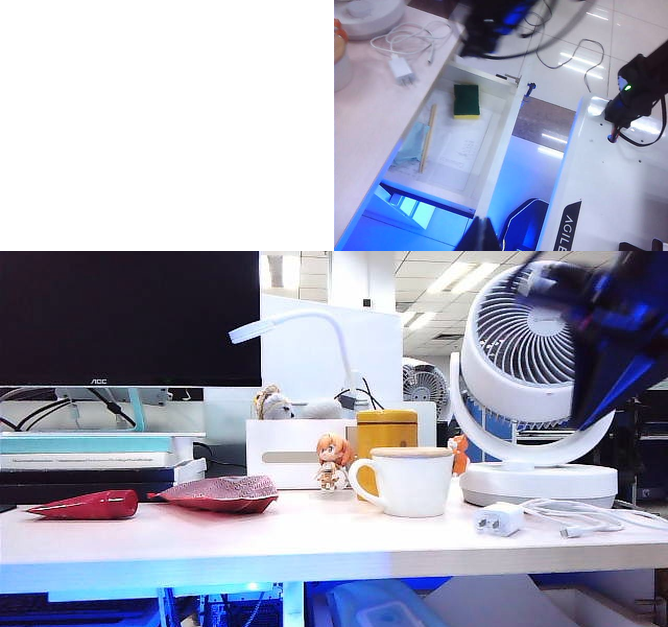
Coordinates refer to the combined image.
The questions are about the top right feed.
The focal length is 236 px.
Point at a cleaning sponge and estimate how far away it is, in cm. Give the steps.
Pixel: (467, 101)
Opposite edges: (453, 101), (478, 101)
Size in the image = 478 - 453 = 25 px
Actual size ≈ 7.0 cm
Depth = focal length · actual size / size in the image = 236 · 7.0 / 25 = 66.1 cm
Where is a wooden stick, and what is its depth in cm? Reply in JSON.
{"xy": [428, 137], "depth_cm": 61.9}
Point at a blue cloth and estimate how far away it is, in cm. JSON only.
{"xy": [412, 144], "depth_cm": 58.2}
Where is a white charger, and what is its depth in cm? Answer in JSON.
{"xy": [402, 70], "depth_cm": 47.8}
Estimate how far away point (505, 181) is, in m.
1.202
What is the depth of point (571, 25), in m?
1.942
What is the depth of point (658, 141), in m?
0.527
